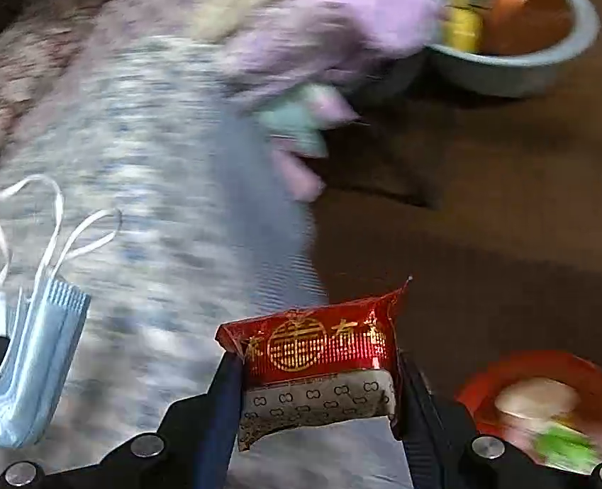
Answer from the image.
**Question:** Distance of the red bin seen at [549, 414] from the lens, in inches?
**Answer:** 17.1 inches.

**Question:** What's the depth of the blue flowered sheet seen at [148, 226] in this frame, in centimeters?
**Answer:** 29.3 centimeters.

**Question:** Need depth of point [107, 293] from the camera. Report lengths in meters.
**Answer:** 0.274 meters.

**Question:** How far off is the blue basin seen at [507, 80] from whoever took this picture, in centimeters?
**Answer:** 72.7 centimeters.

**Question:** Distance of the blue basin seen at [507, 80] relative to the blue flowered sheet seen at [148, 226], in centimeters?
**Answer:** 72.7 centimeters.

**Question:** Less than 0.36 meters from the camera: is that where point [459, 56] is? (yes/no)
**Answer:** No.

